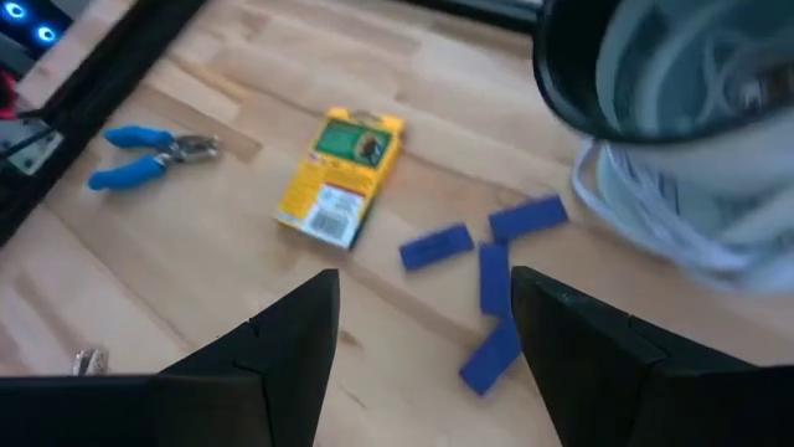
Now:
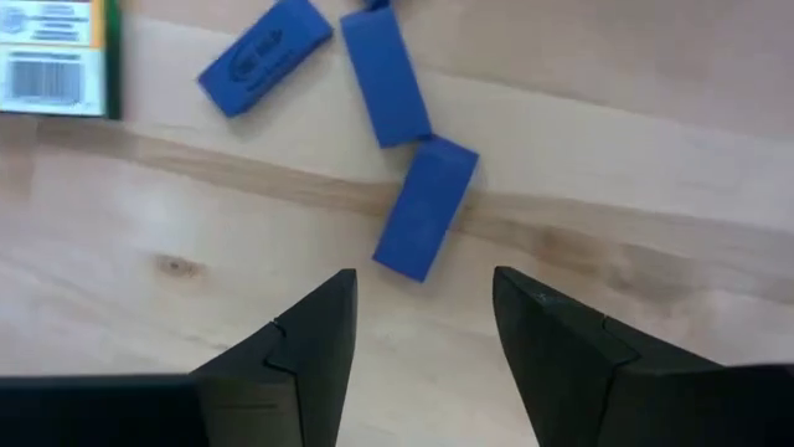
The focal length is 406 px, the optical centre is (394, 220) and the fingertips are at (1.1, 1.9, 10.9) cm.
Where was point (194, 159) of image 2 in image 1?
[380, 285]
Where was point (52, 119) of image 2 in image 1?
[317, 241]
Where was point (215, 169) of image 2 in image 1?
[389, 294]
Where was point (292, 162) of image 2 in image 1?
[430, 304]
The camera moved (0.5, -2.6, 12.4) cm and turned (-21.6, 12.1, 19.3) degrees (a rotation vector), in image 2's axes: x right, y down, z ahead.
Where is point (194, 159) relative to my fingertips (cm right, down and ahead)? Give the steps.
In image 1: (380, 285)
Lens distortion: small
With the camera's turn undone = (380, 285) rotated by (21.6, -12.1, -19.3) degrees = (289, 148)
Parallax in x = 289 − 194 = 95 px
Pixels from centre = 289 − 394 = -105 px
Depth = (focal length × move right − pixels from centre × move ahead) / parallax = (406 × 0.5 − (-105) × 12.4) / 95 = (203 − (-1302)) / 95 = 1505 / 95 = 15.8 cm
Right of the camera = (x − centre x) × depth / focal length = (194 − 394) × 15.8 / 406 = -7.8 cm
Down from the camera = (y − centre y) × depth / focal length = (159 − 220) × 15.8 / 406 = -2.4 cm
Offset = (right, down, depth) − fingertips = (-7.8, -2.4, 15.8) − (1.1, 1.9, 10.9) = (-8.9, -4.3, 4.9) cm
Between the fingers? no
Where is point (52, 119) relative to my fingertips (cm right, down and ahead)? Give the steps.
In image 1: (317, 241)
Lens distortion: small
With the camera's turn undone = (317, 241) rotated by (21.6, -12.1, -19.3) degrees = (204, 125)
Parallax in x = 204 − 52 = 152 px
Pixels from centre = 204 − 394 = -190 px
Depth = (focal length × move right − pixels from centre × move ahead) / parallax = (406 × 0.5 − (-190) × 12.4) / 152 = (203 − (-2356)) / 152 = 2559 / 152 = 16.8 cm
Right of the camera ≈ -14.4 cm
Down from the camera ≈ -4.2 cm
Offset = (right, down, depth) − fingertips = (-14.4, -4.2, 16.8) − (1.1, 1.9, 10.9) = (-15.5, -6.1, 5.9) cm
Between the fingers? no
